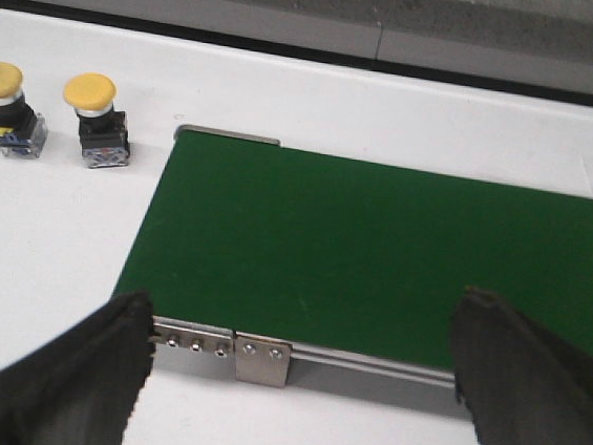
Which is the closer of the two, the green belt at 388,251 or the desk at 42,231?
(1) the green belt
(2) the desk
(1)

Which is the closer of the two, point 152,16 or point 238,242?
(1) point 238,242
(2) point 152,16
(1)

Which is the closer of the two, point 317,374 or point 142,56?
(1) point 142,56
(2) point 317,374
(2)

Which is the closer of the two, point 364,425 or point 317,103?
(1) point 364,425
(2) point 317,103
(1)

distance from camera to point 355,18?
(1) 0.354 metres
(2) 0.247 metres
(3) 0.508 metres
(3)

